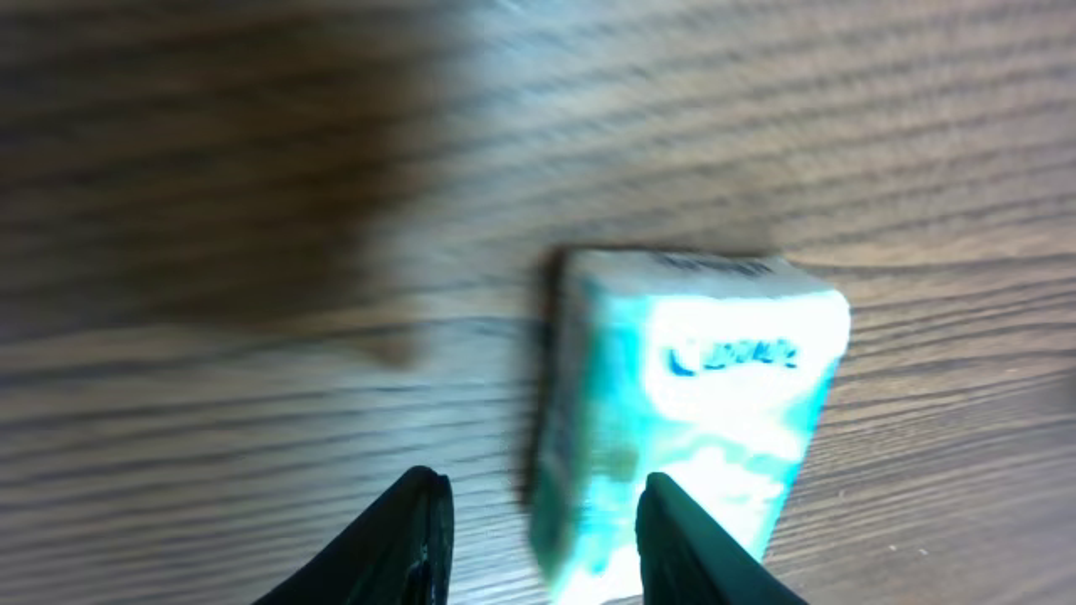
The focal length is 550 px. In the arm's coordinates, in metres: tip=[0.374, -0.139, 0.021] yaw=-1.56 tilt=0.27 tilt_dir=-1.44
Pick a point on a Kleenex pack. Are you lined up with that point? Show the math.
Kleenex pack: at (703, 336)
Going straight down, the gripper lands at: (500, 404)
Error right in the picture ≈ 0.030 m
Error up in the picture ≈ 0.027 m
Picture right, in the arm's axes = (cos(yaw), sin(yaw)) = (cos(-1.56), sin(-1.56)) = (0.011, -1.000)
Picture up, in the arm's axes = (-sin(yaw), cos(yaw)) = (1.000, 0.011)
Move = error right · picture right + error up · picture up = 0.030 · (0.011, -1.000) + 0.027 · (1.000, 0.011) = (0.027, -0.030) m
Goal = tip + move = (0.374, -0.139) + (0.027, -0.030) = (0.401, -0.169) m
Length of the move = √(0.027² + (-0.030)²) = 0.040 m
Lined up (within 0.02 m)? 0.040 ≥ 0.02, so no
